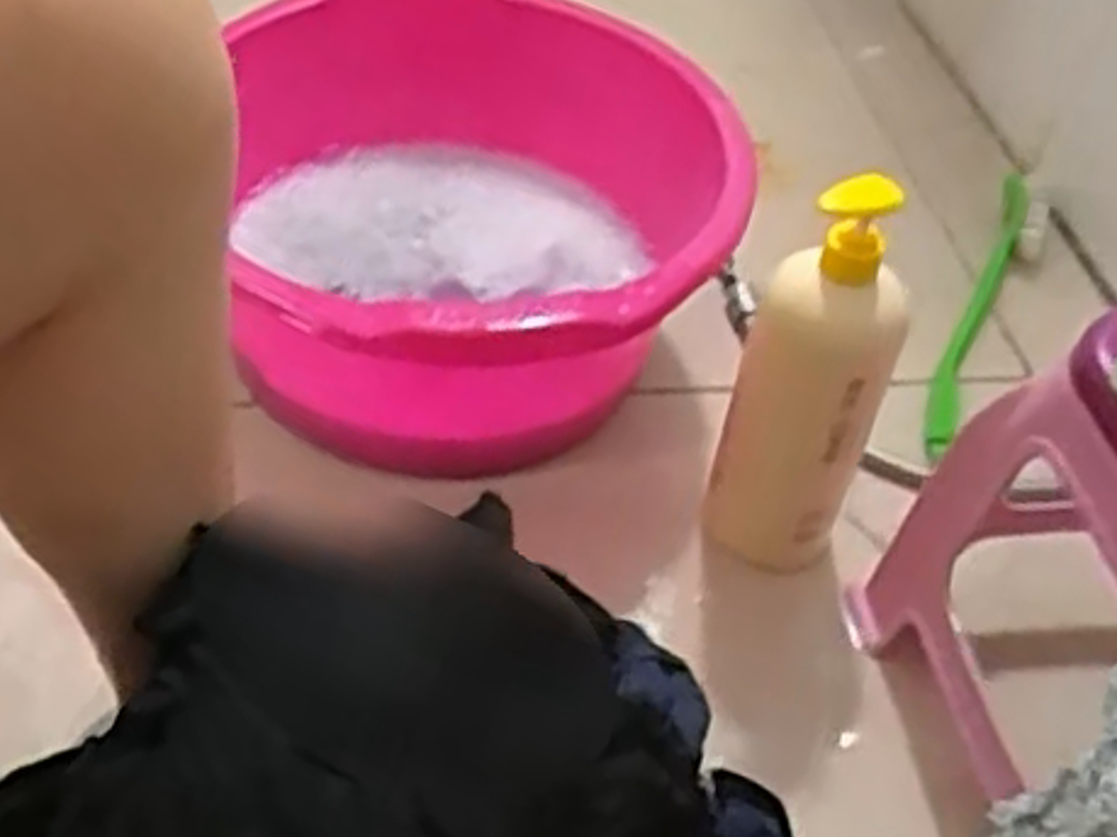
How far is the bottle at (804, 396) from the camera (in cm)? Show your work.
Edge pixels: (885, 174), (742, 561)
Real size ≈ 23.8 cm
Size in the image = √((885 − 742)² + (561 − 174)²) = 413 px
Focal length ≈ 1390 px
Depth = focal length × real size ÷ size in the image = 1390 × 23.8 ÷ 413 = 80.1 cm
